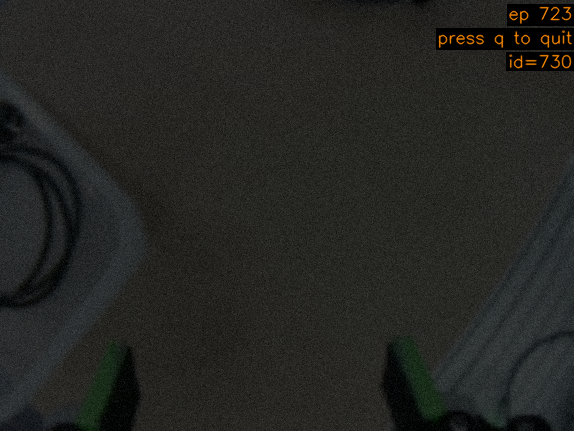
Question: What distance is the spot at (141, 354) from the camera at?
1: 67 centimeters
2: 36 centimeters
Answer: 2: 36 centimeters

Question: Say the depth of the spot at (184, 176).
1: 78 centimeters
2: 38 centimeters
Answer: 2: 38 centimeters

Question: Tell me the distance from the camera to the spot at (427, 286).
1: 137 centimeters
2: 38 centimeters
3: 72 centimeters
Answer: 2: 38 centimeters

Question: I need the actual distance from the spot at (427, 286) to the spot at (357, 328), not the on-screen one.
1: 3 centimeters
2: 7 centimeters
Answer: 2: 7 centimeters

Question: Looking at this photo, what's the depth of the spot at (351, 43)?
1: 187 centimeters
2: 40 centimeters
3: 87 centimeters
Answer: 2: 40 centimeters

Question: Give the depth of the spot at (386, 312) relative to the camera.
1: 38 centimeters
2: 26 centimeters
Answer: 1: 38 centimeters

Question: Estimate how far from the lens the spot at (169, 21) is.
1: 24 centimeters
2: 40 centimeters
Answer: 2: 40 centimeters

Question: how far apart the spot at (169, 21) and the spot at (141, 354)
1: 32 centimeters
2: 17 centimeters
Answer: 1: 32 centimeters

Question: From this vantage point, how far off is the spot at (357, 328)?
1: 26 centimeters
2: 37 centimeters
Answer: 2: 37 centimeters

